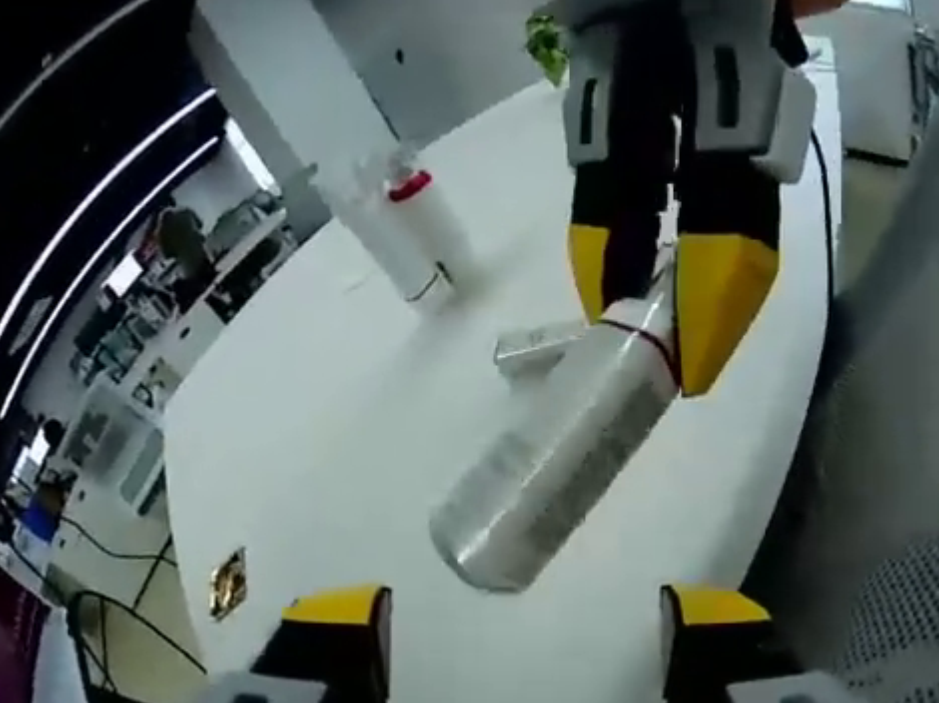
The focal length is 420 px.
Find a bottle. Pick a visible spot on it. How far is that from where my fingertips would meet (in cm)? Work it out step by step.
Where the fingertips would meet: at (520, 563), depth ≈ 12.4 cm
Bottle: at (510, 514), depth ≈ 10.3 cm
Forward = object depth − fingertip depth = 10.3 − 12.4 = -2.1 cm
Right of the fingertips ≈ -0.2 cm
Down from the fingertips ≈ -2.2 cm
Total distance = √(forward² + right² + down²) = √((-2.1)² + (-0.2)² + (-2.2)²) = 3.0 cm
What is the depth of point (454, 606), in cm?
21.9
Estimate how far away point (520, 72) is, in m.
2.21
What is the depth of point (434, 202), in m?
0.35
